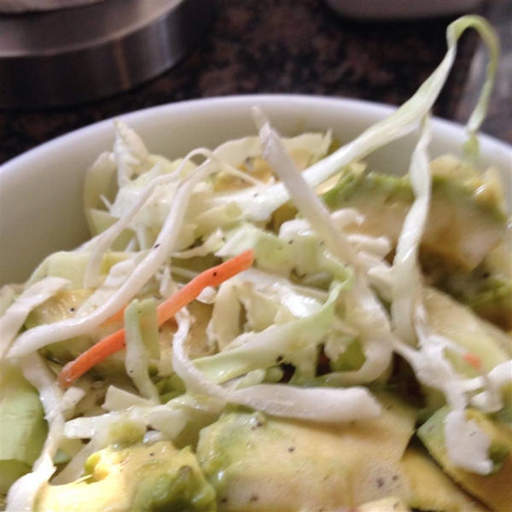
[request] Depth estimate for the avocado slice near <306, 460>, please.
[reply] 143 millimetres
[request] Determine the distance from the shredded carrot near <161, 316> to the avocado slice near <306, 460>.
[reply] 40 millimetres
[request] How far does the camera sit from the shredded carrot near <161, 316>?
[reply] 164 millimetres
[request] Estimate depth: the spot at <219, 228>.
[reply] 181 millimetres
[request] How far would I have to move to get from the spot at <39, 302> to the spot at <216, 342> in a straight line?
[reply] 35 millimetres
[request] Please determine how far apart the spot at <20, 402> and the spot at <219, 228> are.
[reply] 52 millimetres
[request] the depth at the spot at <39, 302>?
[reply] 170 millimetres
